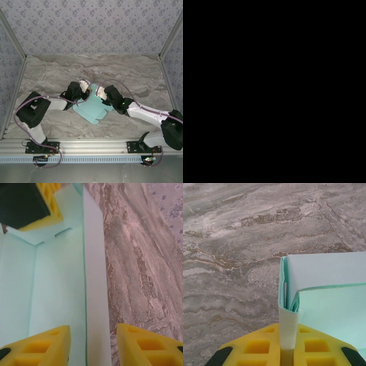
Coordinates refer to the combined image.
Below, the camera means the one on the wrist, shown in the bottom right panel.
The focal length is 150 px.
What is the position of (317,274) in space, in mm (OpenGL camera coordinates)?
(19, 0, -66)

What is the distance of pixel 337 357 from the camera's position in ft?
0.177

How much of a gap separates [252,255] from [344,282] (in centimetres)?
17.5

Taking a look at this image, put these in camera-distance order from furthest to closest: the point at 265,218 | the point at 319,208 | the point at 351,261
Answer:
the point at 319,208
the point at 265,218
the point at 351,261

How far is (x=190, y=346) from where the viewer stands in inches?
5.96

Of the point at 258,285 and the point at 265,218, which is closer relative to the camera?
the point at 258,285

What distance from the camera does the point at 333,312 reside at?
0.339 ft

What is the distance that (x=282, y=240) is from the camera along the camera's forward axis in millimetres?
243

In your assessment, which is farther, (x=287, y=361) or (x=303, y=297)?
(x=303, y=297)

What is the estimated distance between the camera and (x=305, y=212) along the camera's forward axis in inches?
11.51

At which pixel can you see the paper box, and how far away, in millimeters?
(352, 309), 103 millimeters

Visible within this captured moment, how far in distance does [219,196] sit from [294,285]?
1.078ft

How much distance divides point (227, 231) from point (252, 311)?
149 millimetres

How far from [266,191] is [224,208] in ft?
0.352

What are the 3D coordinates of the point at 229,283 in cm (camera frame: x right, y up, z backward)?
(-5.7, -1.1, -19.5)

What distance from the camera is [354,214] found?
294mm

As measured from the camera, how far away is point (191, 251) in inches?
8.88

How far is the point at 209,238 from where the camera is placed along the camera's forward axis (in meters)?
0.244
